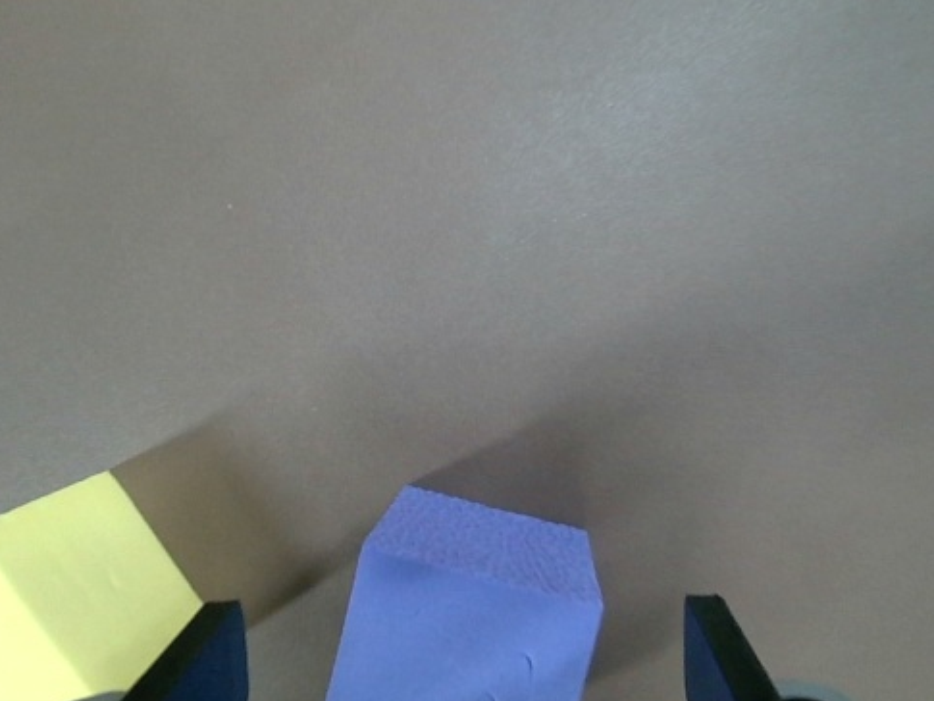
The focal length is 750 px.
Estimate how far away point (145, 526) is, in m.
0.241
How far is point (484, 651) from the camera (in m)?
0.180
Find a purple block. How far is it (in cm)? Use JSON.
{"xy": [474, 607], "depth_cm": 17.9}
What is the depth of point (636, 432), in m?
0.236
